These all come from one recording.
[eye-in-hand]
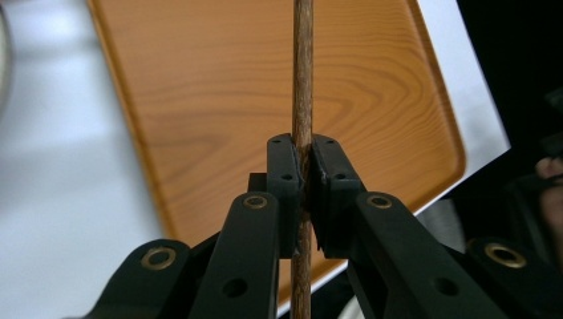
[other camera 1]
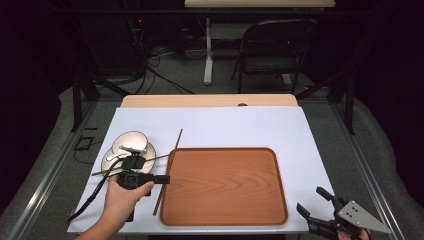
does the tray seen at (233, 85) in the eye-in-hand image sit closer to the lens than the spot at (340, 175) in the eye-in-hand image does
no
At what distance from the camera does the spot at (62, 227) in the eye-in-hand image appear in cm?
15.4
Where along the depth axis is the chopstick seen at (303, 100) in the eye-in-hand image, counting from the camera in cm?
10.2
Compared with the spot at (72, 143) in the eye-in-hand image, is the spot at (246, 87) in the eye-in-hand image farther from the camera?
yes
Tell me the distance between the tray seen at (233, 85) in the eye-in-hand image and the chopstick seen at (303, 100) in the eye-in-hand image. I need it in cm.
13.0
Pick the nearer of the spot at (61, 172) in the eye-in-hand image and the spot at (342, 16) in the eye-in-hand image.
spot at (61, 172) in the eye-in-hand image
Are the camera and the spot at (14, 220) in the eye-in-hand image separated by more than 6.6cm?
yes
